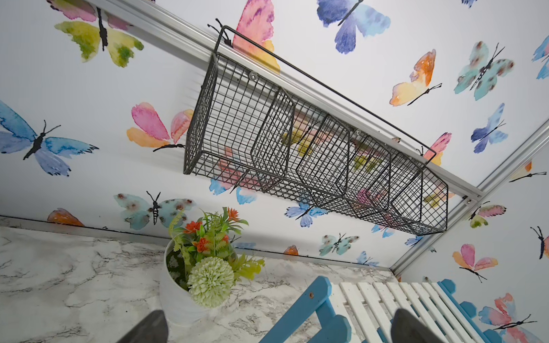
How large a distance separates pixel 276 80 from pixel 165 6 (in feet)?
0.582

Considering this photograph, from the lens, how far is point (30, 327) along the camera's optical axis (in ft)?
1.011

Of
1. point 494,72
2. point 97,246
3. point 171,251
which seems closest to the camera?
point 171,251

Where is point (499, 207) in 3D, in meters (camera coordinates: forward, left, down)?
(0.736, -0.725, 0.108)

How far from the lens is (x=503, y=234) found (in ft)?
2.326

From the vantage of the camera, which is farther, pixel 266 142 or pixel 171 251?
pixel 266 142

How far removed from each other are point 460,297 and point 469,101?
609 millimetres

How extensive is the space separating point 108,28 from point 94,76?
6.8cm

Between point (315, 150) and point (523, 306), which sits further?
point (523, 306)

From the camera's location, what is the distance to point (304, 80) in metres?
0.419

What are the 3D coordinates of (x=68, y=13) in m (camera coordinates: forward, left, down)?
(0.307, 0.260, -0.187)

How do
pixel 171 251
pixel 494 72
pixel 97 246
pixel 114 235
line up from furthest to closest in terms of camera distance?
pixel 494 72 > pixel 114 235 > pixel 97 246 > pixel 171 251

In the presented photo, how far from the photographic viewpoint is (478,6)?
444mm

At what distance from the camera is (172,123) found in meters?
0.412

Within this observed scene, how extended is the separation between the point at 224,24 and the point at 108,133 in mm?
253

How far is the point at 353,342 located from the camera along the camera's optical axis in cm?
20.5

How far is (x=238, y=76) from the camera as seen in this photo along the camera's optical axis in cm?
37.1

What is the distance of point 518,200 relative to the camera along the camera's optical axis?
0.701m

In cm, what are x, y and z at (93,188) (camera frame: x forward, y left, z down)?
(43.6, 34.2, 3.2)

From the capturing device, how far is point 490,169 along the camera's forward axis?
0.740 meters

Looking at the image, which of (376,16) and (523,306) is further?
(523,306)

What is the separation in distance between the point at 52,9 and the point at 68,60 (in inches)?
2.16

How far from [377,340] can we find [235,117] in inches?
14.10
